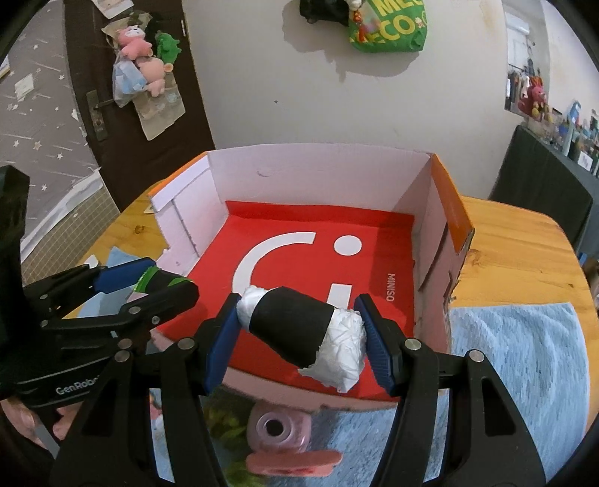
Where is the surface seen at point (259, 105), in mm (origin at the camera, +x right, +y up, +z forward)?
(-215, 761, 1149)

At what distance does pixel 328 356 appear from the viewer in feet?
0.272

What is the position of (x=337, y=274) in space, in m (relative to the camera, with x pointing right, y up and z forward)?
(0.042, -0.036, 0.236)

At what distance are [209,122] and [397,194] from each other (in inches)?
59.10

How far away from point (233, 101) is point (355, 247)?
132.5cm

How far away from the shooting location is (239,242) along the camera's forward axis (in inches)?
11.50

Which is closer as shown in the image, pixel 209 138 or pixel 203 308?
pixel 203 308

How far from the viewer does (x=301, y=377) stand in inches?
6.18

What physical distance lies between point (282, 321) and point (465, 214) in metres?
0.120

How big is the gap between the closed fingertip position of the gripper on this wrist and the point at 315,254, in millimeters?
135

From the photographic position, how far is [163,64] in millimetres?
757

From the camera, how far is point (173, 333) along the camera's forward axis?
196 mm

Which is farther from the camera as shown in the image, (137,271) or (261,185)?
(261,185)

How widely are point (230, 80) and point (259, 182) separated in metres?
1.216

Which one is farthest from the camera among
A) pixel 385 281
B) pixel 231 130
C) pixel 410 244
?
pixel 231 130

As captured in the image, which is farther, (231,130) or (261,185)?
(231,130)

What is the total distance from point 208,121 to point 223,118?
137mm

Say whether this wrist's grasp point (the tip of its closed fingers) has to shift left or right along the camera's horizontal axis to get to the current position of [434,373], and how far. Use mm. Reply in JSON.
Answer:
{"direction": "right", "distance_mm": 42}

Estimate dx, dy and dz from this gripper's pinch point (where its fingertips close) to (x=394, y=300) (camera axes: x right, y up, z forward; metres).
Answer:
(0.091, -0.021, 0.070)

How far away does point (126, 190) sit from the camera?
0.896 m

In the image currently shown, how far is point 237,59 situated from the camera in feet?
3.188

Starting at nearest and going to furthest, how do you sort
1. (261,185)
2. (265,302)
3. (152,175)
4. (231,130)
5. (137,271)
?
(265,302)
(137,271)
(261,185)
(152,175)
(231,130)

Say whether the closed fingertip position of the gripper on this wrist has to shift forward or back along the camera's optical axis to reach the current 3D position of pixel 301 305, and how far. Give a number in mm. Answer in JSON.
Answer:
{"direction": "back", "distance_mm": 28}

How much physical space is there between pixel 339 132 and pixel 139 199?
39.26 inches

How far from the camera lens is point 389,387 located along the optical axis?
0.199 ft

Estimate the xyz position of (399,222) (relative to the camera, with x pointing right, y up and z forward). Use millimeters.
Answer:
(120, 20, 253)

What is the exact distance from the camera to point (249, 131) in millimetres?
1293
